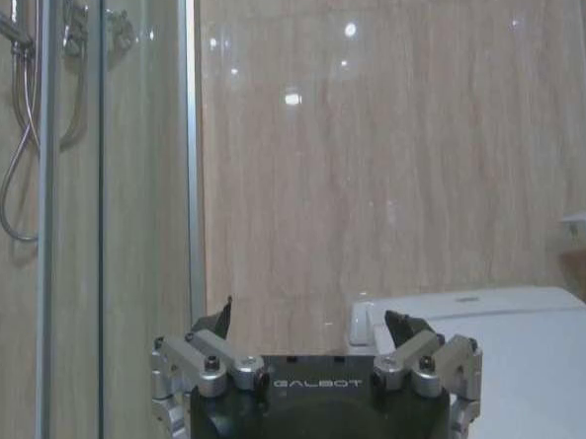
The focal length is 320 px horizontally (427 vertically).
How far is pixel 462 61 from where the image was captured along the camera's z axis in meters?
0.877

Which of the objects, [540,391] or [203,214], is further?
[203,214]

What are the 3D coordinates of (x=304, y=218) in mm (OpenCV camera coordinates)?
(30, -1, 883)

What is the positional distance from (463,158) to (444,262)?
21.8 cm

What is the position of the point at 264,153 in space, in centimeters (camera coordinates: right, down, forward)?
(-8.3, -13.9, 90.8)

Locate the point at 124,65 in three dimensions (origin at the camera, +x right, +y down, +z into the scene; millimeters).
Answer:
(-301, -205, 572)

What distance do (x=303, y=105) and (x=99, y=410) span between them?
28.00 inches

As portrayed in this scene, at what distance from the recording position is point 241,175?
2.969ft

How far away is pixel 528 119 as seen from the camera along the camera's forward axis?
836 mm

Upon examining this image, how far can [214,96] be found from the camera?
92.6 centimetres

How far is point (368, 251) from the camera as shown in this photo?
2.808 feet

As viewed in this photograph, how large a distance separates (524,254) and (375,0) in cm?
66.2

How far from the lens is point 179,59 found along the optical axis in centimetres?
86.6

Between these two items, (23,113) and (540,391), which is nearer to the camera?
(540,391)

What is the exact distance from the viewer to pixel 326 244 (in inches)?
34.26

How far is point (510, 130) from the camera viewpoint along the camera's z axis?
2.748 feet

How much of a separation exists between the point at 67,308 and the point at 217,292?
1.503 ft

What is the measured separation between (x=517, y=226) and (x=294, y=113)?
62.9cm

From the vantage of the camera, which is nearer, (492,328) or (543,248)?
(492,328)

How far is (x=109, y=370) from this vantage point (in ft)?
1.542

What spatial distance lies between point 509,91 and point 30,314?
1347mm
